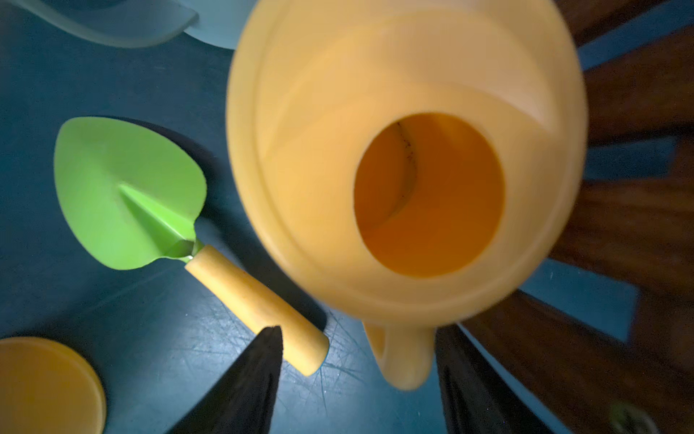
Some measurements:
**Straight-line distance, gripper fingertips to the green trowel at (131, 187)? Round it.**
The gap is 15cm.

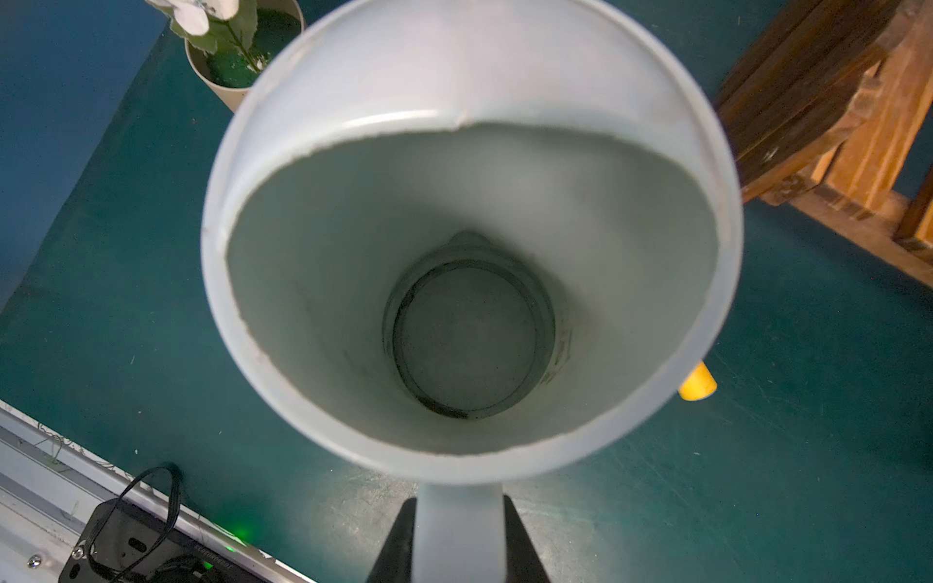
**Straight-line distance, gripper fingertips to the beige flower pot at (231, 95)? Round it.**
The gap is 27cm.

